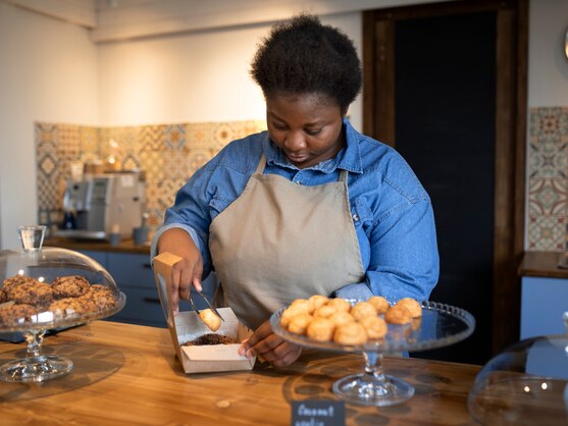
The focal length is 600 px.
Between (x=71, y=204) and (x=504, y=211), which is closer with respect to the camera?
(x=504, y=211)

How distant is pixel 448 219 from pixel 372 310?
2374 mm

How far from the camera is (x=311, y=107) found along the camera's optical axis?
1443 millimetres

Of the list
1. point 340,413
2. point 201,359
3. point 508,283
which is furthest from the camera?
point 508,283

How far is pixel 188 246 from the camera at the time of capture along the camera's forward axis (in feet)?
5.04

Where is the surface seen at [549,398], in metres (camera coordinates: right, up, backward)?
(0.44, -0.31, -1.00)

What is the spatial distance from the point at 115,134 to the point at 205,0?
1.16 metres

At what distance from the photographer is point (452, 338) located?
39.5 inches

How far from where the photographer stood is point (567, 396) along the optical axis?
2.69ft

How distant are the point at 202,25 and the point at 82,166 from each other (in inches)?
49.8

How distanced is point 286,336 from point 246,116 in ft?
9.84

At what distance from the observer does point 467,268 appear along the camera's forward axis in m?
3.34

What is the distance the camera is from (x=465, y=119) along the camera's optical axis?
10.8ft

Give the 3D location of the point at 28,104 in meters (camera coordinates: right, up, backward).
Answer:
(-1.58, 0.67, -3.76)

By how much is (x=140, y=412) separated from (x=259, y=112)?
296 centimetres

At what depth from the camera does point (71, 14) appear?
13.1 ft

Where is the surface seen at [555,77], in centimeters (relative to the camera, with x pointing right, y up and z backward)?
(142, 71, -313)

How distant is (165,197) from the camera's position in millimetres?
4179

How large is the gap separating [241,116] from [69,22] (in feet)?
4.38

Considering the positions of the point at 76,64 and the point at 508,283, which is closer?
the point at 508,283

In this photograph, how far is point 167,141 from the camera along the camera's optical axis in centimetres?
415

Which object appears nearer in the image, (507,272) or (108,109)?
(507,272)

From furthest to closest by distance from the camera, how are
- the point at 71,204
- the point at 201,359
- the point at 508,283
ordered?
the point at 71,204
the point at 508,283
the point at 201,359
